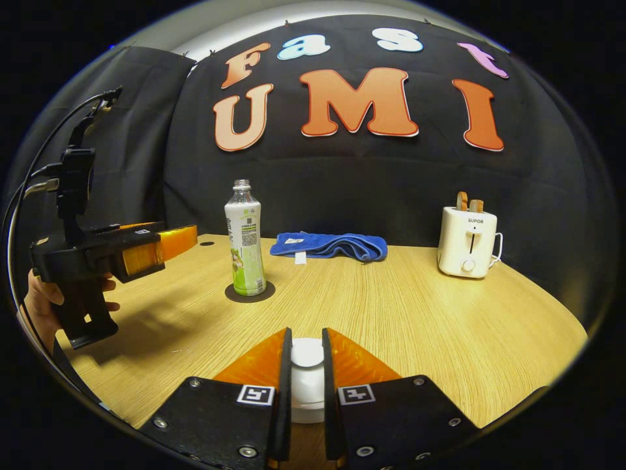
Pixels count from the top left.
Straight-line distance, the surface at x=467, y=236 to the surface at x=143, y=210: 116 cm.
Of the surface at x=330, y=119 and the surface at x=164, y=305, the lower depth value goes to the surface at x=164, y=305.
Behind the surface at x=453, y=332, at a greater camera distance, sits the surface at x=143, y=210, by 49 cm.
